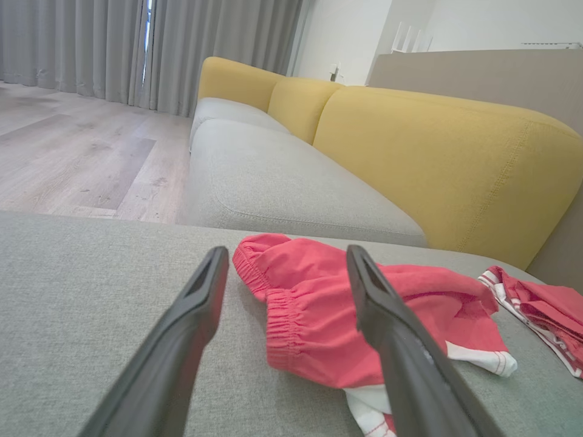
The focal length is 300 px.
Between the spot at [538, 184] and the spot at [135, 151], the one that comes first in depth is the spot at [538, 184].
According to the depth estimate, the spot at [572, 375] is 29 cm from the camera.
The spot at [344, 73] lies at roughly 210 cm from the camera.
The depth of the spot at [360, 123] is 123 cm.
